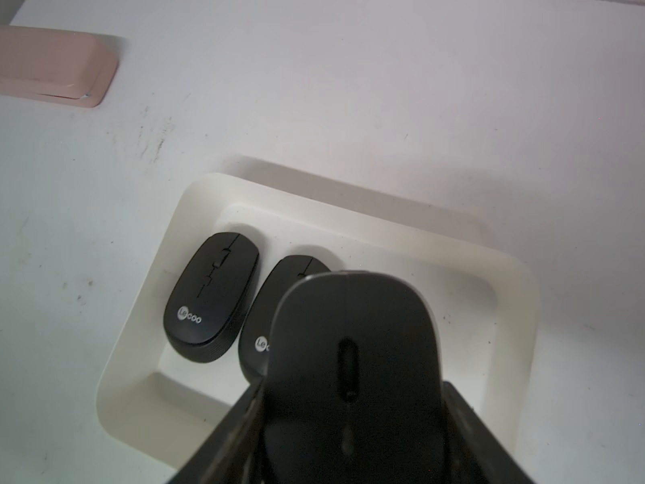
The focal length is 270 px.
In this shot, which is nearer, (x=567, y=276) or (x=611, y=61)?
(x=567, y=276)

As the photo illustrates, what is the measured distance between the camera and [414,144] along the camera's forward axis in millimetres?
244

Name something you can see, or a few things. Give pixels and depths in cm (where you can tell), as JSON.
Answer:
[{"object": "storage box", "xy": [138, 319], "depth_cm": 22.4}, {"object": "dark grey mouse", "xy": [352, 326]}]

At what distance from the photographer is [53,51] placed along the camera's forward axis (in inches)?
12.80

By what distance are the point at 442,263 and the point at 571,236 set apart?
104 mm

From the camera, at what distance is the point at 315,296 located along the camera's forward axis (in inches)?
3.28

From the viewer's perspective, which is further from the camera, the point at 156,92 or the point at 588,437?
the point at 156,92

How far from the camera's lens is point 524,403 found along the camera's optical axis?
17.9 cm

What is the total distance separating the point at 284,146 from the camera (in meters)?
0.27

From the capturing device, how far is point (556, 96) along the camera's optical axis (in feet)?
0.74

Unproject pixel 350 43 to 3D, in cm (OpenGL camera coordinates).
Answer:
(3.1, 19.7, -28.6)

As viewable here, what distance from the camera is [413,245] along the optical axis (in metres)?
0.21

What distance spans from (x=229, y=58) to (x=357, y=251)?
9.99 inches

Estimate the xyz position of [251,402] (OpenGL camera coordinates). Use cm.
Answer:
(-1.9, -4.0, -7.6)

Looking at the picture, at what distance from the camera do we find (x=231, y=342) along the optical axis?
0.22 m

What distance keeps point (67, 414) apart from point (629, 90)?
1.825ft

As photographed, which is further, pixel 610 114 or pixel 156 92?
pixel 156 92

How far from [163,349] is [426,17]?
394 millimetres
